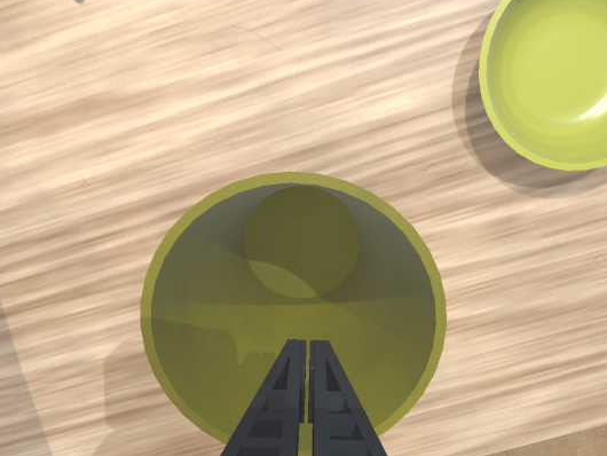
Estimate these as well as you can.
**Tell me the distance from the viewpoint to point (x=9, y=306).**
Maybe 25.9 cm.

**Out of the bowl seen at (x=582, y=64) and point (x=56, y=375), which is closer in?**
Should be the bowl seen at (x=582, y=64).

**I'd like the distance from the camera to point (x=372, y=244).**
21.5 cm.

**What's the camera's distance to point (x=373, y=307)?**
It's about 20.2 cm away.

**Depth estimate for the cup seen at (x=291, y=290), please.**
The camera is 25.0 cm from the cup seen at (x=291, y=290).

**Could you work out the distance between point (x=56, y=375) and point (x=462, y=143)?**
Looks like 23.2 cm.

